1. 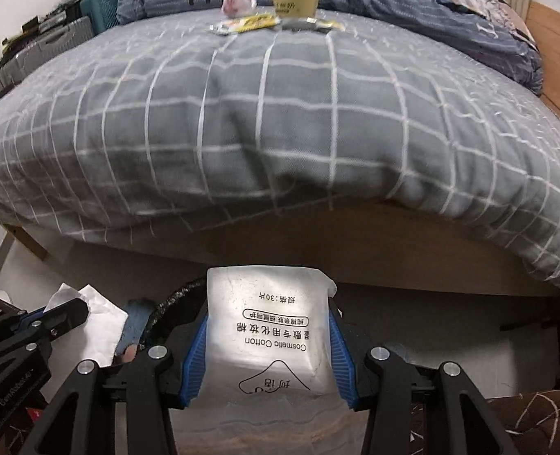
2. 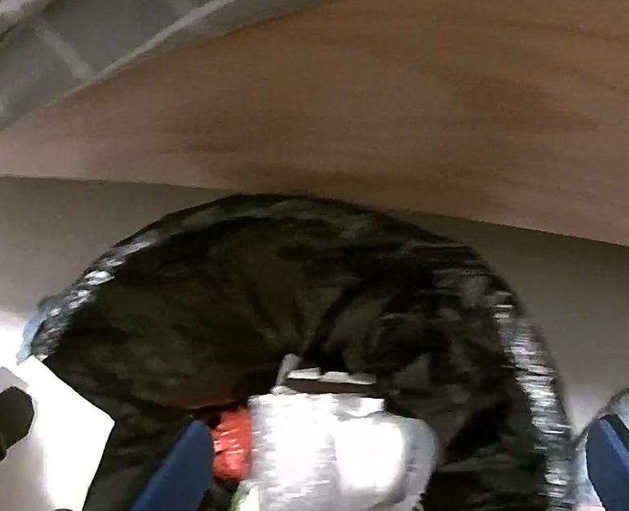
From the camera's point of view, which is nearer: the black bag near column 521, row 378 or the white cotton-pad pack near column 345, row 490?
the black bag
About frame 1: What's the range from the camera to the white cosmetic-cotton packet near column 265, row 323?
about 4.0 inches
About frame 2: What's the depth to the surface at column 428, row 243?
about 8.4 inches
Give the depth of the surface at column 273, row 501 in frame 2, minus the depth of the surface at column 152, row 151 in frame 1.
4.4 inches
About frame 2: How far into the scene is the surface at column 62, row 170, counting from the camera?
about 10.1 inches
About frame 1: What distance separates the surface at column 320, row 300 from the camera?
about 4.4 inches
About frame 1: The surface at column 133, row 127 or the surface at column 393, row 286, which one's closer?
the surface at column 133, row 127
